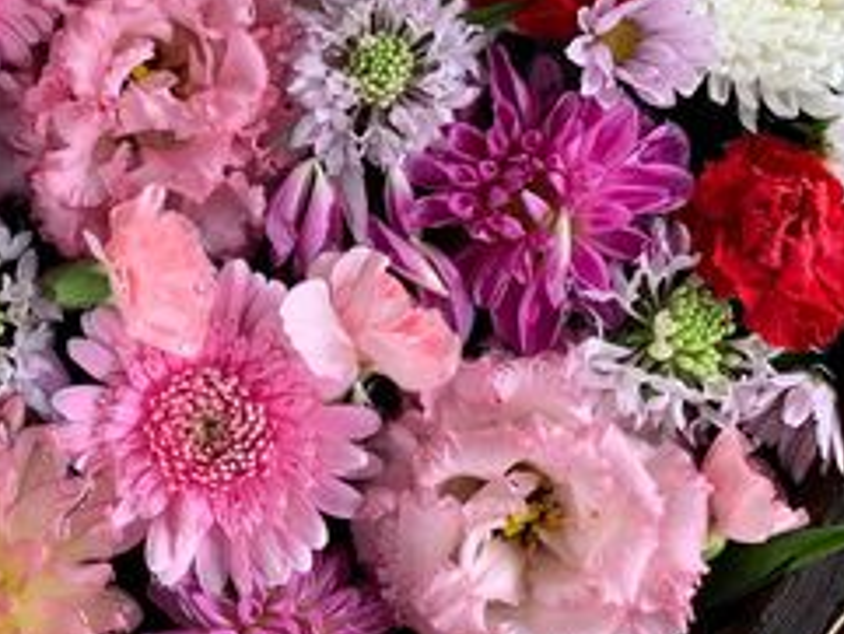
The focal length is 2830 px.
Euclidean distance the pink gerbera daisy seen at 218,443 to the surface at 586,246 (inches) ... 4.1
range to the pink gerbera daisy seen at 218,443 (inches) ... 27.2
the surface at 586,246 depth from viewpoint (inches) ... 27.7
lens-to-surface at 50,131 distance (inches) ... 27.5
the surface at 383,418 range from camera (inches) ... 28.4
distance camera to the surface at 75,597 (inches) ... 27.9
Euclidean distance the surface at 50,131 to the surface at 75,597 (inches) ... 4.6
